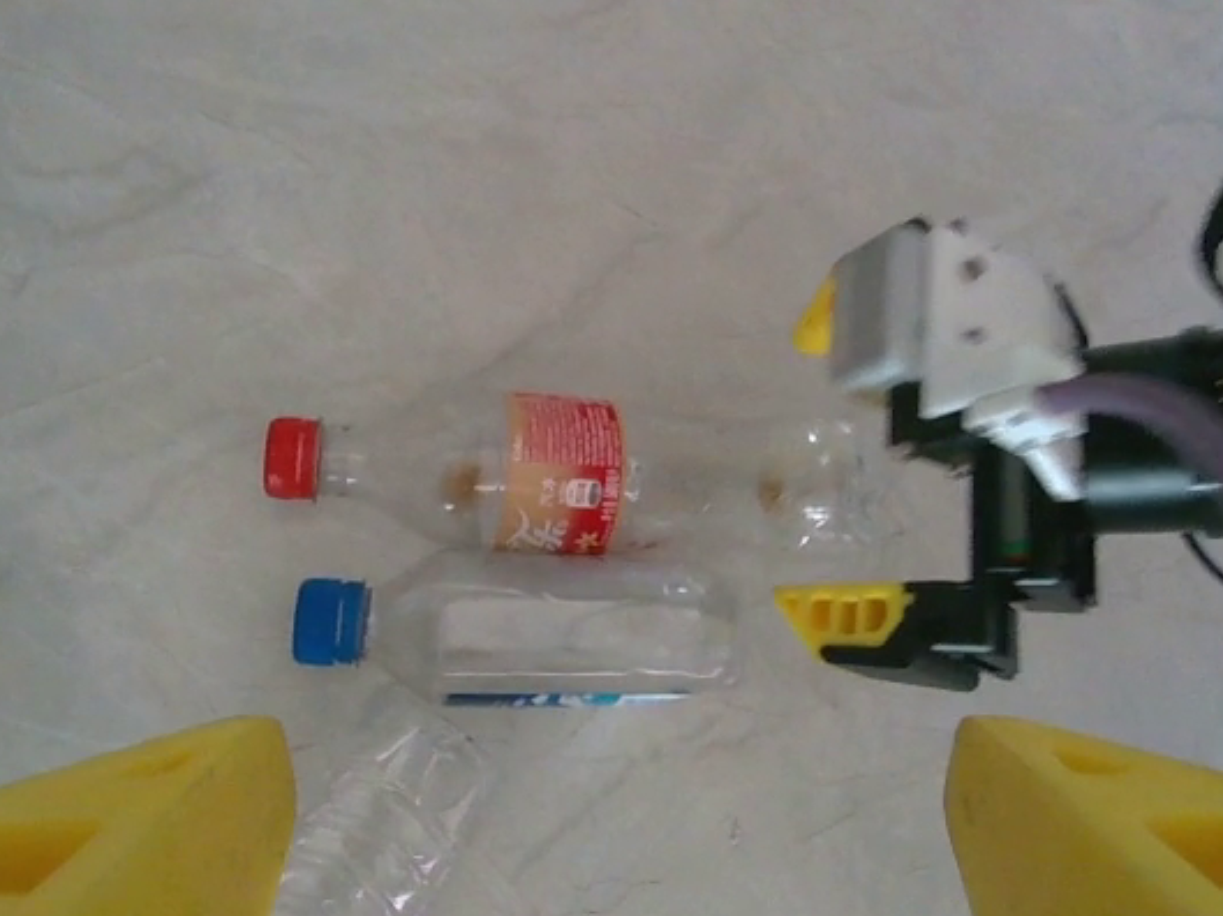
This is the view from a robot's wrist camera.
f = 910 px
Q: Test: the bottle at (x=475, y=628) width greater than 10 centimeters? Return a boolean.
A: false
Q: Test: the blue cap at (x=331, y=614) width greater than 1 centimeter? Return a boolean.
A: true
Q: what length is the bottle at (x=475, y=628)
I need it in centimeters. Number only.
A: 16.3
